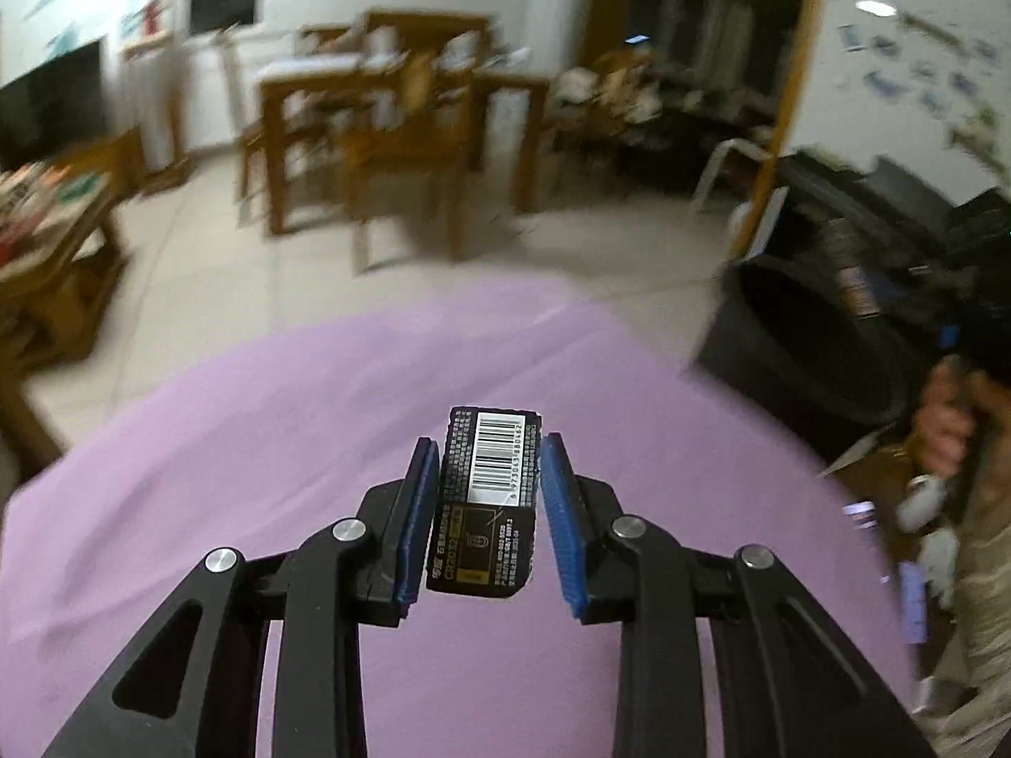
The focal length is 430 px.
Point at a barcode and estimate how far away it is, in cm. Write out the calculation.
Pixel: (497, 446)
Opposite edges: (471, 456), (522, 461)
Span in the image = sqrt((522 - 471)^2 + (461 - 456)^2) = 51 px
Real span ≈ 1.4 cm
Distance from the camera = focal length * real span / span in the image = 430 * 1.4 / 51 = 11.8 cm
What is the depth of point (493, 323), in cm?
31.8
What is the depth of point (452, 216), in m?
1.773
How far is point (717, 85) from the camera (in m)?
3.796
